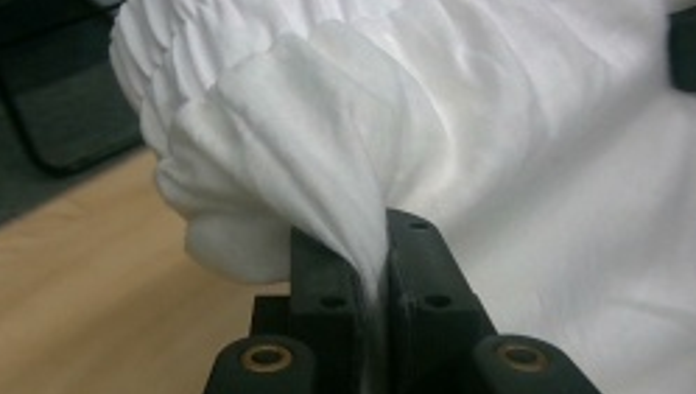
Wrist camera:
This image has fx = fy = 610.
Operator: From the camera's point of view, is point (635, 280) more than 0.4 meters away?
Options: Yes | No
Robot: No
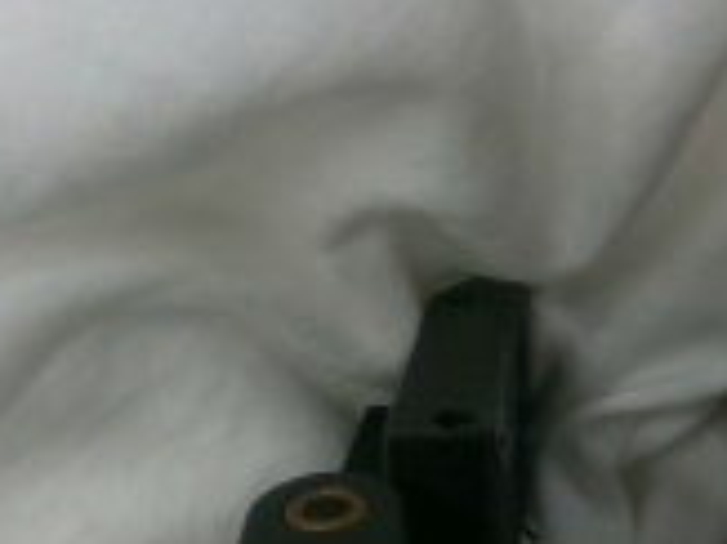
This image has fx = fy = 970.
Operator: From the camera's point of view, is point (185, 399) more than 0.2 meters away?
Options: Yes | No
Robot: No
